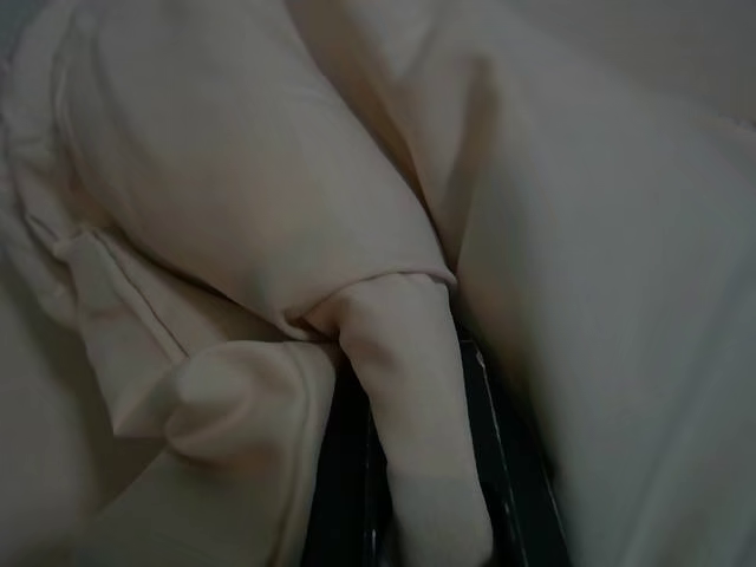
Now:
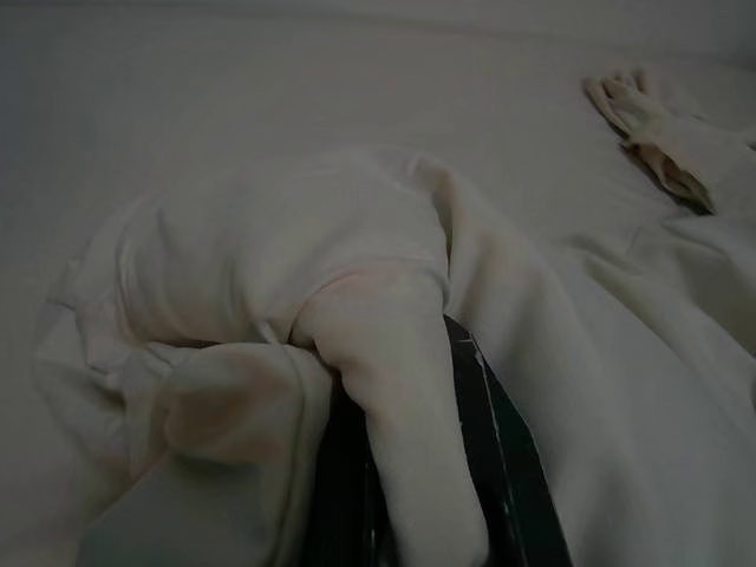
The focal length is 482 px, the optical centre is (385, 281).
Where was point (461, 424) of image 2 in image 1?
on the gripper
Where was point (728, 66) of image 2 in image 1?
out of view
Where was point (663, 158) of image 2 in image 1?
out of view
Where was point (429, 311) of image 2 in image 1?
moved
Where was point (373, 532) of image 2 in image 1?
on the gripper
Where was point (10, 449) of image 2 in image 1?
out of view
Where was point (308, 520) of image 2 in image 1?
on the gripper
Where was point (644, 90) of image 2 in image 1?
out of view
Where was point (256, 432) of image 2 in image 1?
on the gripper
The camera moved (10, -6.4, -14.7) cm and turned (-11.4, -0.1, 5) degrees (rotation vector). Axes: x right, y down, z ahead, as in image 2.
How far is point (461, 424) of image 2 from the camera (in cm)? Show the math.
Match in image 1: it moves with the camera, so can't triangulate
Depth ≈ 6.8 cm
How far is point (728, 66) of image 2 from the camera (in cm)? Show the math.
Match in image 1: out of view, so can't triangulate
Depth ≈ 102.0 cm
